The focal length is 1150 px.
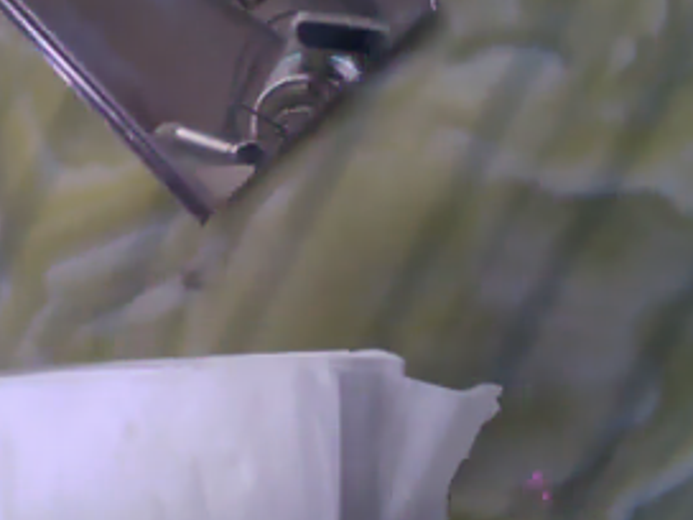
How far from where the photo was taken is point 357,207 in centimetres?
36.8

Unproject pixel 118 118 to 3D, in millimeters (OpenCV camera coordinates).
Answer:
(-71, -45, 356)

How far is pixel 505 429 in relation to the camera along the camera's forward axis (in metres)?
0.38

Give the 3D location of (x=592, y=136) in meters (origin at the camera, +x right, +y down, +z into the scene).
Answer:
(0.076, -0.039, 0.373)

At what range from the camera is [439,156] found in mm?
369

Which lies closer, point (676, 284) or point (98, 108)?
point (98, 108)

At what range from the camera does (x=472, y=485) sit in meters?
0.38

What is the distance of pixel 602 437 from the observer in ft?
1.26

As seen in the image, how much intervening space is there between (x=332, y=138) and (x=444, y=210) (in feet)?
0.14

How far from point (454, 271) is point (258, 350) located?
0.222ft

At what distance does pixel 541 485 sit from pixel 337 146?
0.422ft

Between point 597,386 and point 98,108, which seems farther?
point 597,386

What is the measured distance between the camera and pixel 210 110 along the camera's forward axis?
0.36m

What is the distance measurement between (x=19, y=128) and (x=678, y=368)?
0.22 meters

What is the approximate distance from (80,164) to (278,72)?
0.07 meters

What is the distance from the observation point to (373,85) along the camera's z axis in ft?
1.20

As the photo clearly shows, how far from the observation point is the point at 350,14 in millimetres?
356

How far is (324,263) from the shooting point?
14.55 inches

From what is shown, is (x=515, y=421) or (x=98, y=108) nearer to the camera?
(x=98, y=108)

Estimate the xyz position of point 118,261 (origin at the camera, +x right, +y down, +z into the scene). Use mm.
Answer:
(-73, 0, 364)

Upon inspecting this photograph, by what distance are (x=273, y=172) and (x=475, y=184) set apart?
0.06 m
